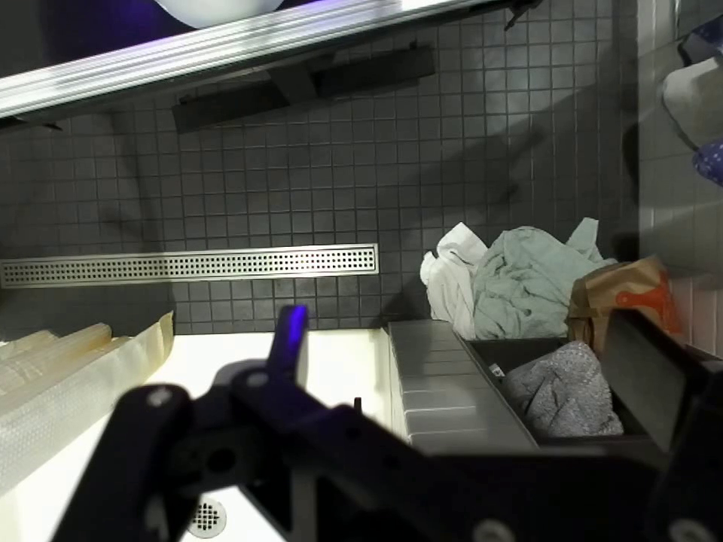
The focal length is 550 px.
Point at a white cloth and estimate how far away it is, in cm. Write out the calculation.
Location: (447, 272)
Opposite edges: (445, 320), (458, 224)
Span in the image = √((458 - 445)² + (320 - 224)²) = 97 px
Physical span ≈ 23.3 cm
Depth = focal length × physical span / span in the image = 550 × 23.3 / 97 = 132.1 cm
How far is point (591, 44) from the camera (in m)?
1.28
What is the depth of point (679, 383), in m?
0.13
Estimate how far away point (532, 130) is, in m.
1.30
